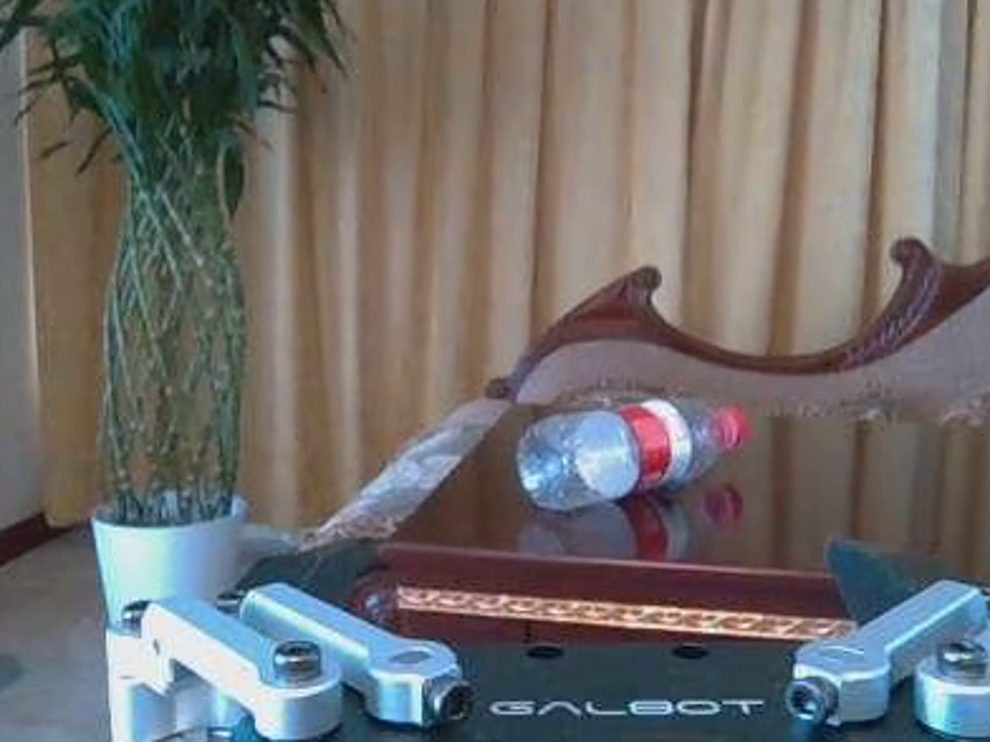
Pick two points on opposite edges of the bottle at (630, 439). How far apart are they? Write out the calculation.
Real size: about 5.9 cm
Edges: (624, 406), (641, 490)
Apparent size = sqrt((641 - 624)^2 + (490 - 406)^2) = 86 px
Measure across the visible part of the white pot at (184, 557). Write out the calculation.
Real size: about 28.2 cm
Edges: (99, 566), (238, 553)
Apparent size = sqrt((238 - 99)^2 + (566 - 553)^2) = 140 px
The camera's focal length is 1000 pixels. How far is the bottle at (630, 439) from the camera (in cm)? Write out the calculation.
Distance from the camera = focal length * real size / apparent size = 1000 * 5.9 / 86 = 68.6 cm
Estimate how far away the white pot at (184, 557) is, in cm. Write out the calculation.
Distance from the camera = focal length * real size / apparent size = 1000 * 28.2 / 140 = 201.4 cm
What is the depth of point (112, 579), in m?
2.094
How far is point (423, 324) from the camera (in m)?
2.788
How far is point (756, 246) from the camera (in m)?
2.637
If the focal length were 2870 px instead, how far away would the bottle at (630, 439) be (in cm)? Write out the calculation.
Distance from the camera = focal length * real size / apparent size = 2870 * 5.9 / 86 = 196.9 cm
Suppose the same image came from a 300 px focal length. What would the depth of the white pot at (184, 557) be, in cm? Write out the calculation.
Distance from the camera = focal length * real size / apparent size = 300 * 28.2 / 140 = 60.4 cm
